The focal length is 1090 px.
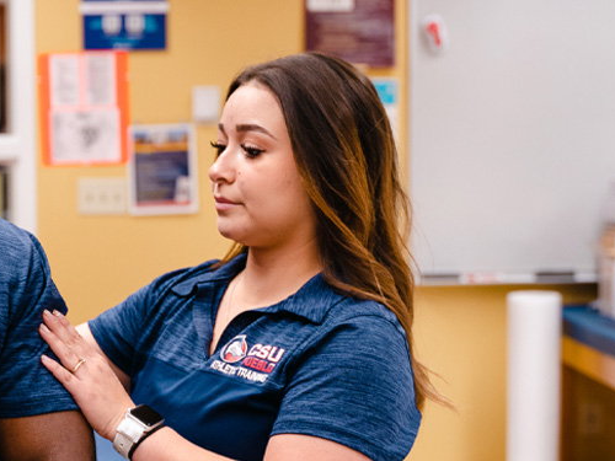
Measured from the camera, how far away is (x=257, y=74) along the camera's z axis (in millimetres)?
1403

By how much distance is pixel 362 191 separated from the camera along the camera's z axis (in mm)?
1388

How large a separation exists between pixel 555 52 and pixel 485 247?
64 cm

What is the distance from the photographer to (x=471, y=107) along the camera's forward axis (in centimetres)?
344

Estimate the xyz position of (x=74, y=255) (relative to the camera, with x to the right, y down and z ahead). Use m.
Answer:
(-0.72, 0.08, 3.31)

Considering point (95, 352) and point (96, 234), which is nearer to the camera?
point (95, 352)

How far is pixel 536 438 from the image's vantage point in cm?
320

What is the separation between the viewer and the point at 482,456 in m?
3.64

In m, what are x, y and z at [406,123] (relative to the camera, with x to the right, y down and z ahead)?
(0.30, -0.33, 3.44)

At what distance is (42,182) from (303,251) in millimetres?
2025

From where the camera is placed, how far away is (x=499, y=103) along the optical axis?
136 inches

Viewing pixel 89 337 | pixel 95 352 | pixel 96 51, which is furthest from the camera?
pixel 96 51

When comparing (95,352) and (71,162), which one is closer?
(95,352)

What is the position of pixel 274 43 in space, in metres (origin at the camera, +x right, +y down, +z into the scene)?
(-0.10, -0.57, 3.36)

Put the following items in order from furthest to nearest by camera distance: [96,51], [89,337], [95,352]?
[96,51], [89,337], [95,352]

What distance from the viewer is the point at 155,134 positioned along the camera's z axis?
3.32 meters

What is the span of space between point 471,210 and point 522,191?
0.55 ft

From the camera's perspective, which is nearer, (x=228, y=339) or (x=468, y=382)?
(x=228, y=339)

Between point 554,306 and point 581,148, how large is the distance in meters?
0.59

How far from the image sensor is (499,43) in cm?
343

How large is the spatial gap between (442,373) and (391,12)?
1.16 m

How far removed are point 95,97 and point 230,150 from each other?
1.99 m

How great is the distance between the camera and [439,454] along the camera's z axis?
3.61m
